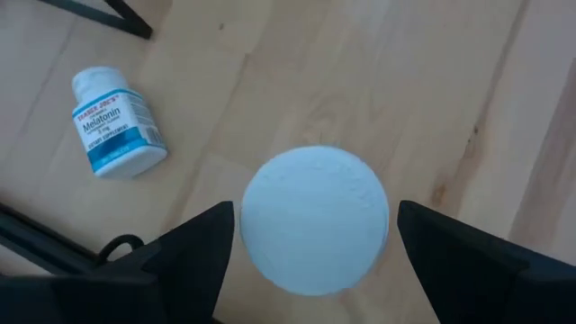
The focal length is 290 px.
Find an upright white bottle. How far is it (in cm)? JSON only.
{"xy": [314, 219], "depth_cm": 9.9}
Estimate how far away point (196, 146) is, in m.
0.248
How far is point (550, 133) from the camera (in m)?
0.213
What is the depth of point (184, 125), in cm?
25.2
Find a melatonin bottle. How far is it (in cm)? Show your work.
Pixel: (114, 135)
Endpoints: (89, 68), (136, 175)
Size in the image = sqrt((136 - 89)**2 + (175 - 68)**2) = 117 px
Physical size ~ 9.2 cm
Depth = focal length * physical size / size in the image = 290 * 9.2 / 117 = 22.8 cm
